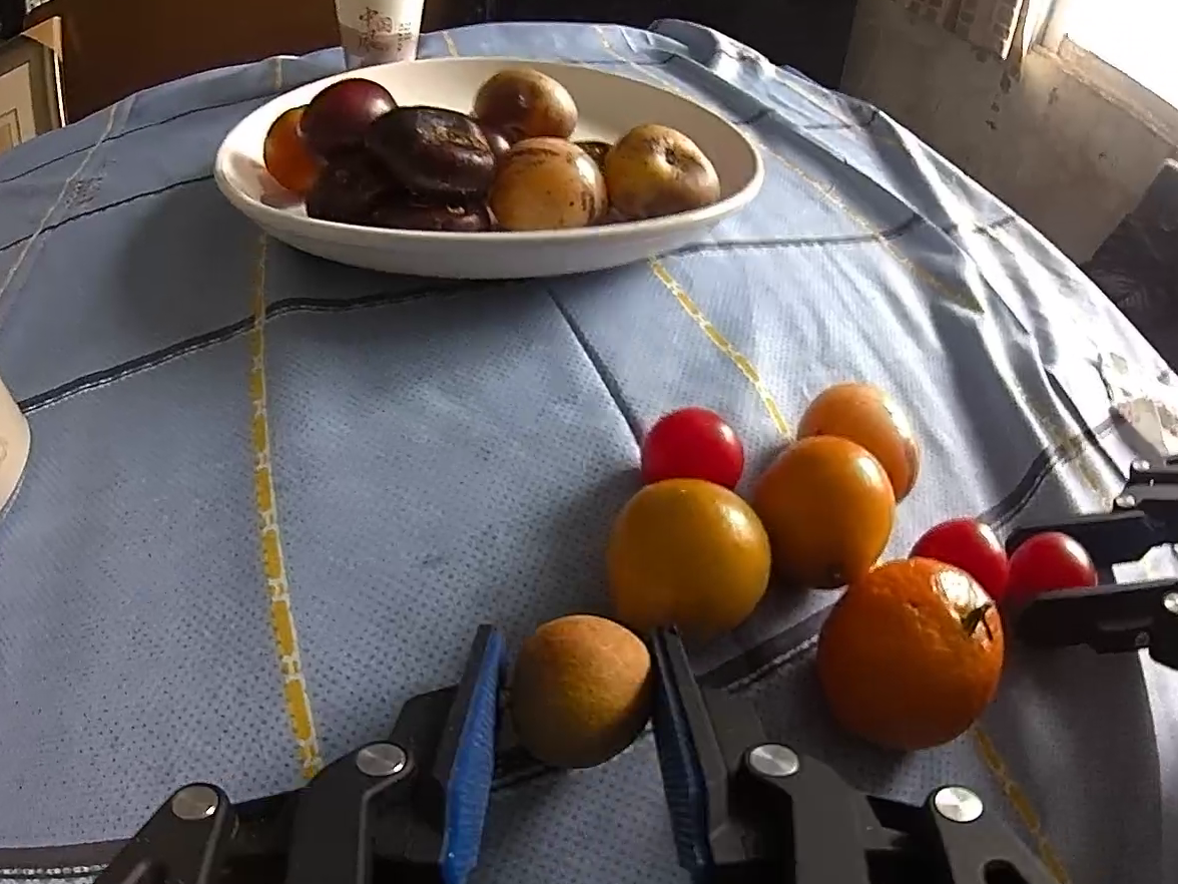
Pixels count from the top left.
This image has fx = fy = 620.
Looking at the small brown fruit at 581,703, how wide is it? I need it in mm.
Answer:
I'd put it at 26 mm.
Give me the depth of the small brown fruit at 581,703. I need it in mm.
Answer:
102 mm from the camera.
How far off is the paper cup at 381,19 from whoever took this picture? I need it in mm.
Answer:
The camera is 330 mm from the paper cup at 381,19.
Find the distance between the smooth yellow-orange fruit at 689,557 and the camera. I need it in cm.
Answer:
12.2 cm.
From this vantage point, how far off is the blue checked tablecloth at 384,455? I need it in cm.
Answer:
Its depth is about 16.5 cm.
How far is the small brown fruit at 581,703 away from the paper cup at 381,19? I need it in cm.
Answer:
I'd say 46.2 cm.
